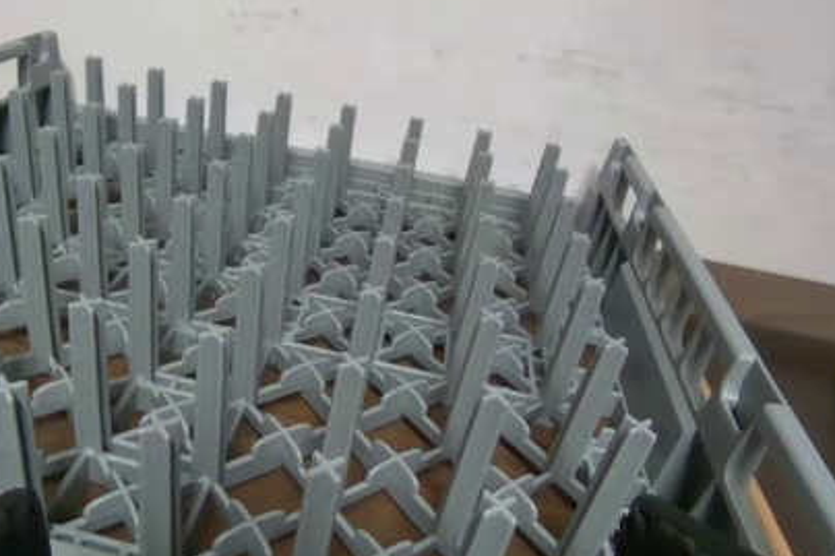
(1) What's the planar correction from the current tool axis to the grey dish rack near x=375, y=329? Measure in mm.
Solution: right: 21, down: 108
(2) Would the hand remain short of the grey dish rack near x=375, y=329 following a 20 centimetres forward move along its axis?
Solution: yes
